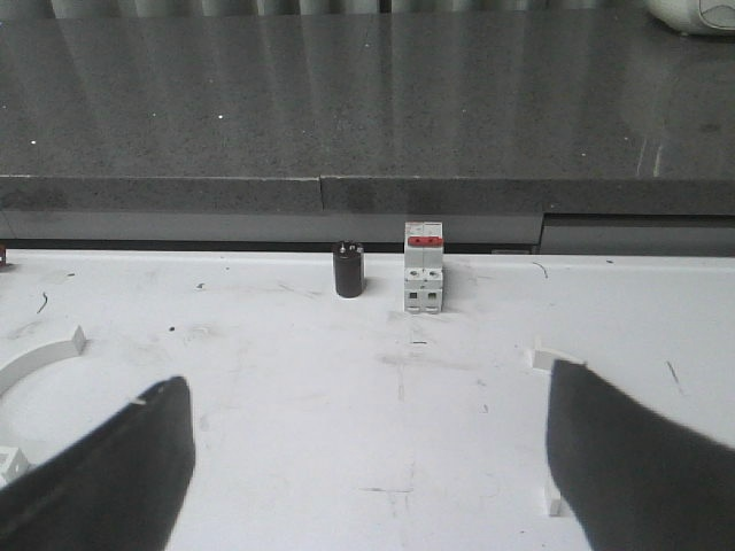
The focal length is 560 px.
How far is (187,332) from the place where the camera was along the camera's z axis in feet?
1.760

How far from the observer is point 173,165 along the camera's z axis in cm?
59.6

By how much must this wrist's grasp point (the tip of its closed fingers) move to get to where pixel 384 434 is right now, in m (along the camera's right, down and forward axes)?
(0.013, 0.101, 0.320)

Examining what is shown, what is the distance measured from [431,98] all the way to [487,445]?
1.457 feet

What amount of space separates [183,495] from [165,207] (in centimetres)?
53.1

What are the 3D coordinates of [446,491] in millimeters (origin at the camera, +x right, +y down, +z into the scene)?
(57, 160, 396)

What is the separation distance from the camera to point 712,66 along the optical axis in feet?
2.472

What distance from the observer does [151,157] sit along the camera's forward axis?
2.008 ft

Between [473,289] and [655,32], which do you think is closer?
[473,289]

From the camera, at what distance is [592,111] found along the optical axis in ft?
2.145

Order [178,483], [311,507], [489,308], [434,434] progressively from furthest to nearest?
[489,308] → [434,434] → [311,507] → [178,483]

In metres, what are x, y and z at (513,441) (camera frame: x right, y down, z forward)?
(0.113, 0.135, 0.427)

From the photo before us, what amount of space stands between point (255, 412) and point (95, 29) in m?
0.845

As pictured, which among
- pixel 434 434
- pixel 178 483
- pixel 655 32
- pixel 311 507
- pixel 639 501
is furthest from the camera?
pixel 655 32

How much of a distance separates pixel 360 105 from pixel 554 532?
0.512 metres

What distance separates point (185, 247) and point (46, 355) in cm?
18.8

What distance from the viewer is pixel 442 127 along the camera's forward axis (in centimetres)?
64.1

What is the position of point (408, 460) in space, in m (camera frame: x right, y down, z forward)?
(0.033, 0.146, 0.418)

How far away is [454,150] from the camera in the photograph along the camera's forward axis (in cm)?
59.5

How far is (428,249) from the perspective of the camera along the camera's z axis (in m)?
0.519

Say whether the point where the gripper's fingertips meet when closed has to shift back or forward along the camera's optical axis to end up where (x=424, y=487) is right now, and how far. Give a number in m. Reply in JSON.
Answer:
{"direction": "forward", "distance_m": 0.284}

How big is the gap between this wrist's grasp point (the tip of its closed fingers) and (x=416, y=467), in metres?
0.320

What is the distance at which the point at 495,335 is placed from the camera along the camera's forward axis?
0.517 metres

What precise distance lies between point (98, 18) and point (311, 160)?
0.716 metres

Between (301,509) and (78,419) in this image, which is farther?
(78,419)

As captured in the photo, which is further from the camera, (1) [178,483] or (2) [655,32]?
(2) [655,32]

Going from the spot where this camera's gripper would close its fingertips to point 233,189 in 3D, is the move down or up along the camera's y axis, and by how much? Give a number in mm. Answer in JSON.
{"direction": "up", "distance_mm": 106}
